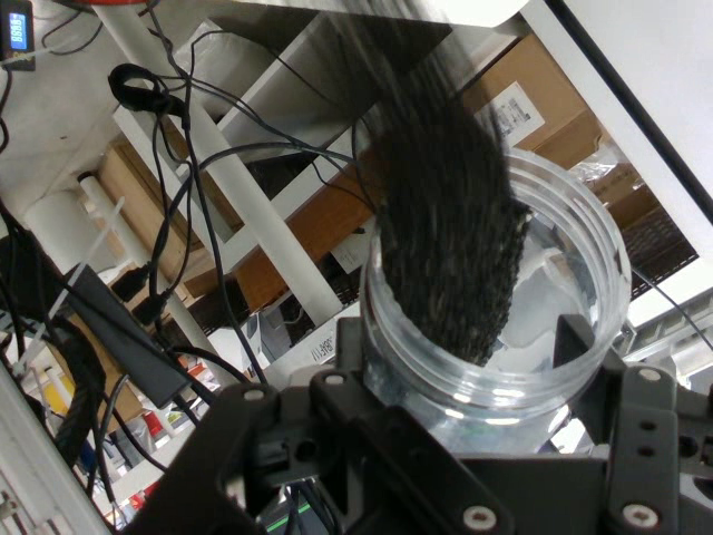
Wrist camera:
For this image, determine the depth of the spot at pixel (314, 79).
A: 5 feet
B: 15 feet
C: 8 feet
D: 29 feet
=> A
dist the spot at pixel (296, 313) to the spot at pixel (447, 373)?
A: 4 feet
B: 13 feet
C: 24 feet
D: 8 feet
=> A
Now determine: the spot at pixel (296, 313) or the spot at pixel (156, 71), which is farther from the camera?
A: the spot at pixel (156, 71)
B: the spot at pixel (296, 313)
=> B
Which of these two is further from the camera: the spot at pixel (447, 373), the spot at pixel (351, 148)?
A: the spot at pixel (447, 373)
B: the spot at pixel (351, 148)
=> B
Estimate how far from the lens the spot at pixel (269, 271) is.
A: 5 feet
B: 3 feet
C: 7 feet
=> A
